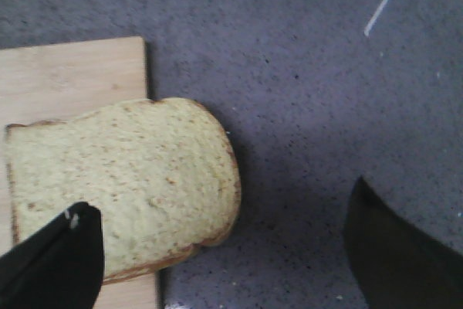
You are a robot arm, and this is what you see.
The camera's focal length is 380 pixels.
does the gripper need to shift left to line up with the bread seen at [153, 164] yes
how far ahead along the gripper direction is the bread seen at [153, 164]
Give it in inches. 5.0
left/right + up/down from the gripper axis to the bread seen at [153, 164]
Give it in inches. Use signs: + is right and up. -1.7, -1.7
